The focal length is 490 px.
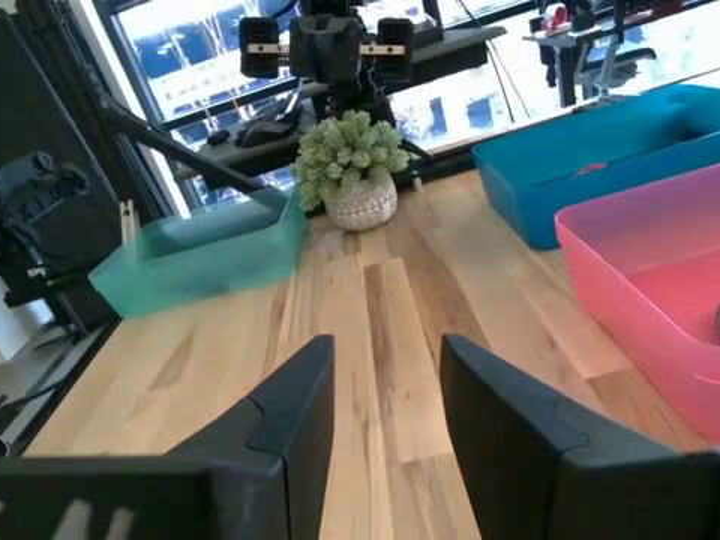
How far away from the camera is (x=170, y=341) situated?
1.691 ft

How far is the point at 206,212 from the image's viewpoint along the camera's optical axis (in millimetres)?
727

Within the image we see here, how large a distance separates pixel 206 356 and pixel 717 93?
593 mm

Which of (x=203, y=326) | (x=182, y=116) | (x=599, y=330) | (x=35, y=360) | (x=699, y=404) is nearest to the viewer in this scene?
(x=699, y=404)

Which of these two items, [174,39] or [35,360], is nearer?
[35,360]

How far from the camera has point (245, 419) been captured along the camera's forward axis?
66 mm

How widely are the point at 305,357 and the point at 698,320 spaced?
332 mm

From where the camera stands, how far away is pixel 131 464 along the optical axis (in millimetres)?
35

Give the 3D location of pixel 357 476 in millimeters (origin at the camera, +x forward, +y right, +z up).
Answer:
(291, -1, -124)

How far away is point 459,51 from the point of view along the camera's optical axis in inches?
41.64

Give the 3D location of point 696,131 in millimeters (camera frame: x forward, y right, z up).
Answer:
(563, 385, 159)

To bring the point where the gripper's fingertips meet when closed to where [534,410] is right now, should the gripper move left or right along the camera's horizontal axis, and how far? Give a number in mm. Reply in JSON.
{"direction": "right", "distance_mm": 18}

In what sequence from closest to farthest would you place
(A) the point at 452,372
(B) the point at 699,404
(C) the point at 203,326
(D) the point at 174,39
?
(A) the point at 452,372
(B) the point at 699,404
(C) the point at 203,326
(D) the point at 174,39

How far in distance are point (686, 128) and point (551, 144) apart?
0.15m

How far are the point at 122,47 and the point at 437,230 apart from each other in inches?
118.64

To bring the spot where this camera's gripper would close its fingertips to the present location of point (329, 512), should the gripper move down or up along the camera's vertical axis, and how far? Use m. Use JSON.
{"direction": "down", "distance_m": 0.118}

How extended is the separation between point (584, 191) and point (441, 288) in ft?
0.50

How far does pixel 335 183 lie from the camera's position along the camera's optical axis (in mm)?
589

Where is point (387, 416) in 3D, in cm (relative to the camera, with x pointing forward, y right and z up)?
(32.8, 1.9, -9.9)

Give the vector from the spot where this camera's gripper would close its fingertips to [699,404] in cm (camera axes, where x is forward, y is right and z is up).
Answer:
(13.3, 16.0, -4.8)

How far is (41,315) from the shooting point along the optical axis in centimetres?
308.2

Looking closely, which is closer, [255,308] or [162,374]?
[162,374]

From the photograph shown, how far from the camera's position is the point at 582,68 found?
293.3cm

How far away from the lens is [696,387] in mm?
238

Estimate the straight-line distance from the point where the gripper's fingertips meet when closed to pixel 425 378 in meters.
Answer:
0.25

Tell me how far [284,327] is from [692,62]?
332.0 centimetres

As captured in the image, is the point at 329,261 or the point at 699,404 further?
the point at 329,261
